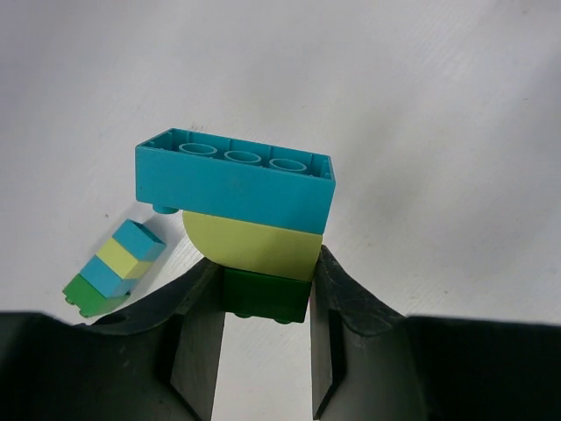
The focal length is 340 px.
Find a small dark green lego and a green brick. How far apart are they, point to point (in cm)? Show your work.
Small dark green lego: at (277, 298), depth ≈ 12.2 cm
Green brick: at (81, 294), depth ≈ 26.7 cm
Difference in the image plane ≈ 15.8 cm
Depth difference = 26.7 − 12.2 = 14.5 cm
Total distance = √(difference in the image plane² + depth difference²) = √(15.8² + 14.5²) = 21.4 cm
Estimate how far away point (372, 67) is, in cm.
26.5
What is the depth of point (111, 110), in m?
0.31
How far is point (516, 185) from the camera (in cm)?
25.1
